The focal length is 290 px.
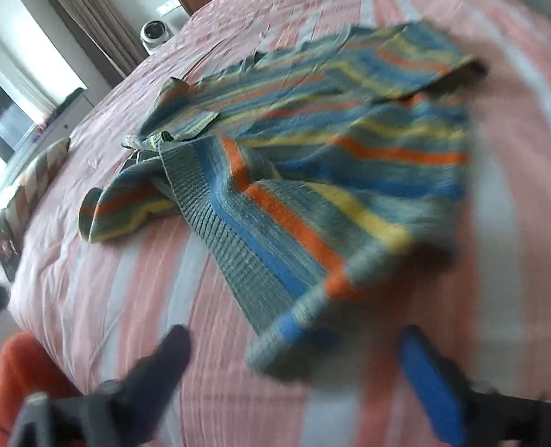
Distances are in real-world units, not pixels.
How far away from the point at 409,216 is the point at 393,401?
0.254 ft

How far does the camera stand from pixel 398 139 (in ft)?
0.528

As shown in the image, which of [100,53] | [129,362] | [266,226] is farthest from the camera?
[100,53]

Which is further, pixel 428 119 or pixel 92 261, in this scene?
pixel 92 261

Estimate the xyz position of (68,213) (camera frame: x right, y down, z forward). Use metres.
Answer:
(-0.325, -0.024, 0.362)

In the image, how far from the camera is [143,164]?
21.4 cm

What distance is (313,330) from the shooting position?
0.097 meters

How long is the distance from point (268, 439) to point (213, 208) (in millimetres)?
129

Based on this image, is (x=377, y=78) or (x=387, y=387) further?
(x=377, y=78)

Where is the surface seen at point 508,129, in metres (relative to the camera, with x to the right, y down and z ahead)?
(0.163, -0.072, 0.145)

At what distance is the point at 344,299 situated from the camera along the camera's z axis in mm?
92

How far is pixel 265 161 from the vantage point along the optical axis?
16.7cm

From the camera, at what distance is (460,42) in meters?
0.230

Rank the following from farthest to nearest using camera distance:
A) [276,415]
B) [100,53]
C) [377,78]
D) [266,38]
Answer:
[100,53] → [266,38] → [377,78] → [276,415]

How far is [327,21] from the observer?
0.413 meters

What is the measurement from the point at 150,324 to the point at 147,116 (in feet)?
1.029

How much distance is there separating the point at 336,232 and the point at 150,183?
0.164 meters

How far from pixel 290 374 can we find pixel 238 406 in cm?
3.7

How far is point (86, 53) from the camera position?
5.363 feet

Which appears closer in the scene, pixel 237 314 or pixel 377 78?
pixel 237 314

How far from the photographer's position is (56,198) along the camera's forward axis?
0.445m

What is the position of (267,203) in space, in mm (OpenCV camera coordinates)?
(-4, -10, 142)

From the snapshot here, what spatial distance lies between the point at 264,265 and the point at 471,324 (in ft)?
0.335
